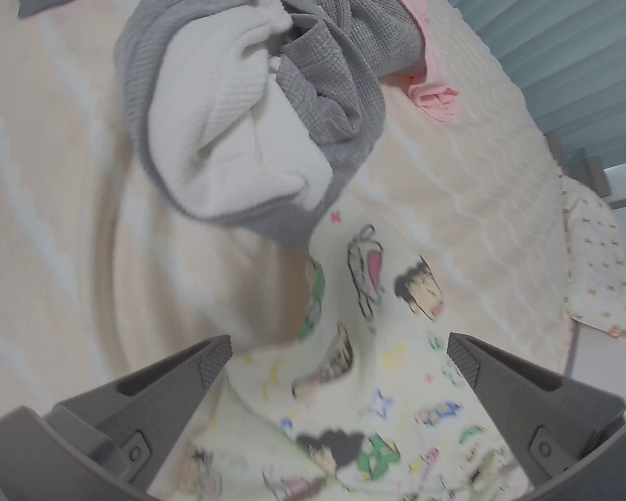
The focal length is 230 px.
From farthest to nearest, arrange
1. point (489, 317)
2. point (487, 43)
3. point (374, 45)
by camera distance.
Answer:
point (487, 43) → point (489, 317) → point (374, 45)

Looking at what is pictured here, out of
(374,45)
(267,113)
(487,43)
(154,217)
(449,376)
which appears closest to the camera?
(267,113)

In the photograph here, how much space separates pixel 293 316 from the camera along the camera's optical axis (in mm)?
146

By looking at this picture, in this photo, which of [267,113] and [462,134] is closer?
[267,113]

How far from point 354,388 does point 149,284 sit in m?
0.141

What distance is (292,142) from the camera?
0.104 meters

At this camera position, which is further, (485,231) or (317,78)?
(485,231)

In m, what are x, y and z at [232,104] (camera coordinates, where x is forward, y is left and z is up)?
(0.083, 0.036, 0.060)

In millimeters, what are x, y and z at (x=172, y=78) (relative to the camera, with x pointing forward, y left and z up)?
(69, 59, 67)

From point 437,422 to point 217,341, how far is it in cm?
24.6

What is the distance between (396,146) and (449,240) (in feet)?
0.368

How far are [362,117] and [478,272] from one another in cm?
22.7

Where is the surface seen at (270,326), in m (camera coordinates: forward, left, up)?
(0.140, 0.027, -0.047)

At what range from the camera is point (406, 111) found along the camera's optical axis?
0.210m

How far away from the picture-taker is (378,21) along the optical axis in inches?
5.04

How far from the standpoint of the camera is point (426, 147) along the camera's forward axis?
0.710ft

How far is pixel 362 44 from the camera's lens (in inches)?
5.47

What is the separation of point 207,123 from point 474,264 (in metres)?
0.286

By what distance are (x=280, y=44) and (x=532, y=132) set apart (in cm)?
94.8

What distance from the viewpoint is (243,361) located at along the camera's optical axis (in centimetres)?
12.0

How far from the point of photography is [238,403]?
0.125 meters

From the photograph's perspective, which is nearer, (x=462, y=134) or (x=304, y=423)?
(x=304, y=423)

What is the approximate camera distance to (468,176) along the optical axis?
0.810 ft
